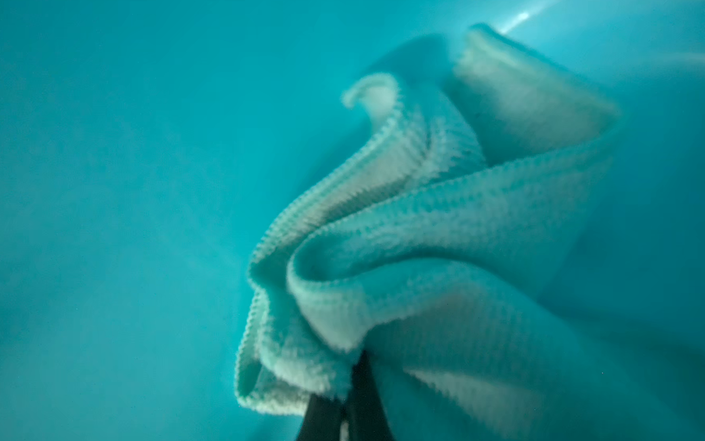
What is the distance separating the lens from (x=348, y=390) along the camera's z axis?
0.076 meters

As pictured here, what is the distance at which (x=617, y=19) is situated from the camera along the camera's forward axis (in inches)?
2.53

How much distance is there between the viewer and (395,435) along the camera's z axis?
0.274 ft

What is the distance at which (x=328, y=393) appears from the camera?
0.072 m

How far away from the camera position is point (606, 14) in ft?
0.211

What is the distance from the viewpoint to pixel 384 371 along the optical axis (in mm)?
93

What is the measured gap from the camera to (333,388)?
0.074m

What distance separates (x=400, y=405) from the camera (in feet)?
0.290

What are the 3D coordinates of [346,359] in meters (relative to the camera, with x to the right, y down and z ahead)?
(-0.002, 0.041, 0.087)

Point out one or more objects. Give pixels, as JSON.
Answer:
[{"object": "cloth", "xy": [440, 230]}]
